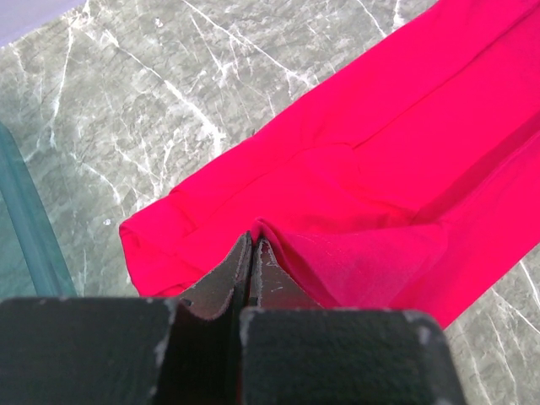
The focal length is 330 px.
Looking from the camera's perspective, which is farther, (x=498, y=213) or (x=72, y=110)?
(x=72, y=110)

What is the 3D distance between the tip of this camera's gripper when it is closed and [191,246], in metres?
0.174

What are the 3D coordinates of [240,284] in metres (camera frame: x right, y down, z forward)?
(-0.008, 0.022, 0.090)

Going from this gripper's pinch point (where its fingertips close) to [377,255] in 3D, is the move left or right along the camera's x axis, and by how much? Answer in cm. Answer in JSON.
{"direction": "right", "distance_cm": 10.3}

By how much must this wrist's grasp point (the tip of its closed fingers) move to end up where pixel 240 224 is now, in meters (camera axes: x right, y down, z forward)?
(-0.022, 0.001, 0.167)

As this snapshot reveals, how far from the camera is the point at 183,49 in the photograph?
1.287 feet

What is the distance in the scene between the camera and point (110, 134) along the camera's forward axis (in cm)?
36.2

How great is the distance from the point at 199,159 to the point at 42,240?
0.527 ft

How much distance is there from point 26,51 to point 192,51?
0.664 ft

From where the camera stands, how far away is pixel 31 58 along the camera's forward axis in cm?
39.2

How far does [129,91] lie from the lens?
37.7cm

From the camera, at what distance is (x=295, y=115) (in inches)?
13.91

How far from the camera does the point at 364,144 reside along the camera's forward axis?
34.7 cm

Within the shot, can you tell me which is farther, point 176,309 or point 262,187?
point 262,187

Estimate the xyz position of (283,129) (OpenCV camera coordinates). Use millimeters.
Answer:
(15, -79, 348)

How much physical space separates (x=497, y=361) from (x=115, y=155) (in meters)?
0.421

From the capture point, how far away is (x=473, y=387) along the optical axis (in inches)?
11.25

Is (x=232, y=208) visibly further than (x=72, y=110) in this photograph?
No

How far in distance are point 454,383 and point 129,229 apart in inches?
12.19

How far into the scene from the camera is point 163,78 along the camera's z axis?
38.1 cm

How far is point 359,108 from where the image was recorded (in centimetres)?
35.7

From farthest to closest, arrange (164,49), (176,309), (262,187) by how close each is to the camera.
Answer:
(164,49) > (262,187) > (176,309)

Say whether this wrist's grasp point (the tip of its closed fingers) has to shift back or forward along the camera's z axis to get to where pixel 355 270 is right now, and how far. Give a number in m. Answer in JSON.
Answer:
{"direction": "forward", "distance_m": 0.127}

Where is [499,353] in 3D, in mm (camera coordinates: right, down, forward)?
(208, 133, 293)

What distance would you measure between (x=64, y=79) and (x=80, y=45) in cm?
5.0

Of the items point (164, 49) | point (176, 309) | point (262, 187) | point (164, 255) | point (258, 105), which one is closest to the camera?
point (176, 309)

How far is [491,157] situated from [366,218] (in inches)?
6.02
